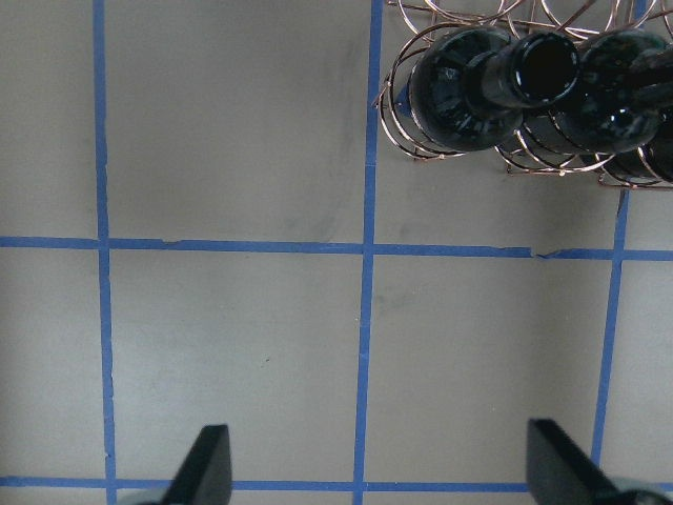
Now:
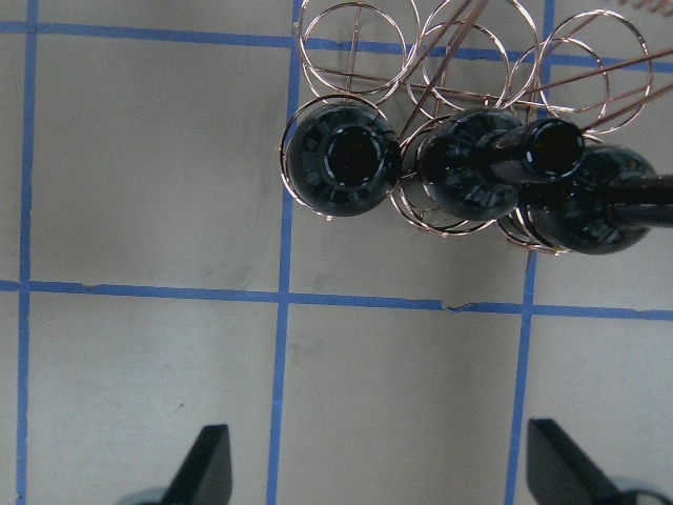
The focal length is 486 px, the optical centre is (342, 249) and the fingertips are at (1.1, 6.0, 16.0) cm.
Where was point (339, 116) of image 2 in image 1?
[467, 41]
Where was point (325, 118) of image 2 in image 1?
[451, 46]
